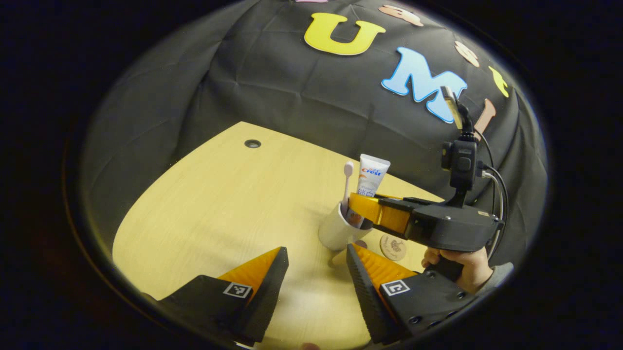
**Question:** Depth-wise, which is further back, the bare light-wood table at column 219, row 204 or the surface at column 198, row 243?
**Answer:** the bare light-wood table at column 219, row 204

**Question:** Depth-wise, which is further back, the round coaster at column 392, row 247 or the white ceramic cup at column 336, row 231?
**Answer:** the round coaster

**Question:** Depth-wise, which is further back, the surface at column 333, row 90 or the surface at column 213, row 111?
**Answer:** the surface at column 213, row 111

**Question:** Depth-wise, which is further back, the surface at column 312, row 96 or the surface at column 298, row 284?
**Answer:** the surface at column 312, row 96

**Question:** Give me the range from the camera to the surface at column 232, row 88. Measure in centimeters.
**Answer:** 54.3 cm

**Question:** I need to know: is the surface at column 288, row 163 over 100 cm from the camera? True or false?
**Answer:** false

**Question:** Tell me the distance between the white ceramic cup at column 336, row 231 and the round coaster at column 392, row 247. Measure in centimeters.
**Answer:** 21.4 cm

